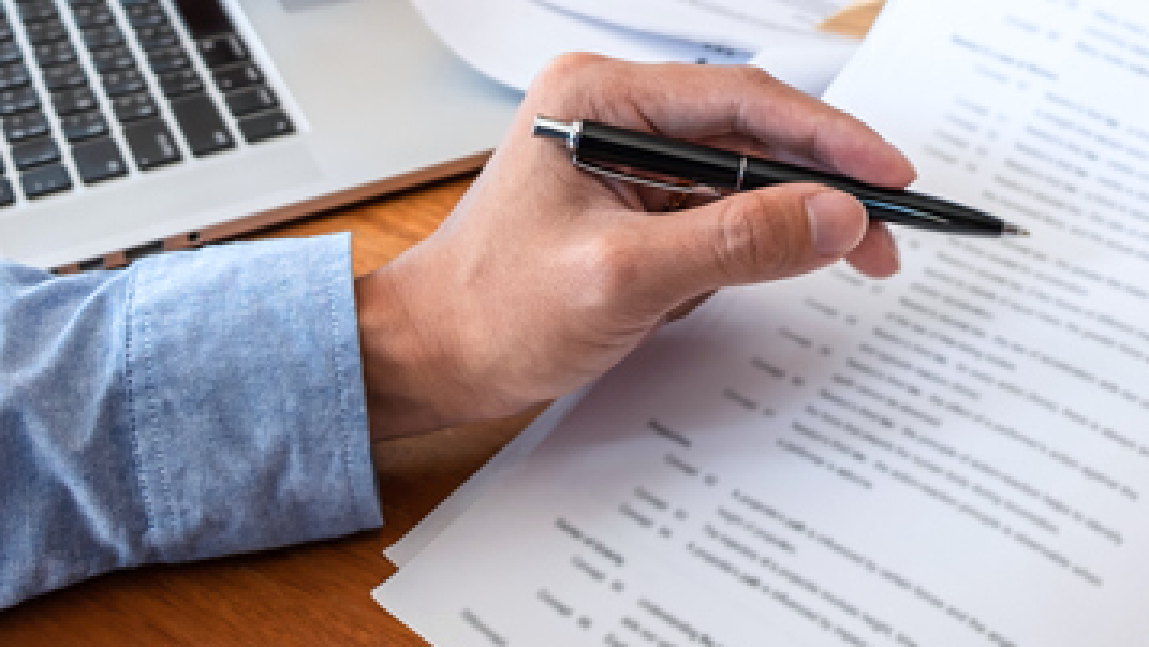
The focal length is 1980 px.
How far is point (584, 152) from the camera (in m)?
0.536
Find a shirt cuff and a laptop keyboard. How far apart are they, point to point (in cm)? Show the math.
Shirt cuff: pixel (249, 397), depth ~ 52.2 cm
Laptop keyboard: pixel (78, 33), depth ~ 68.3 cm
Gap across the image ~ 14.4 cm
Depth gap = 68.3 - 52.2 = 16.1 cm
Straight-line distance = sqrt(gap across the image**2 + depth gap**2) = sqrt(14.4**2 + 16.1**2) = 21.6 cm
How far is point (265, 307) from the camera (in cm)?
53.5
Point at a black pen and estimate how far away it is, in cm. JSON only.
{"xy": [751, 175], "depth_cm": 53.7}
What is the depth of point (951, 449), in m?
0.520
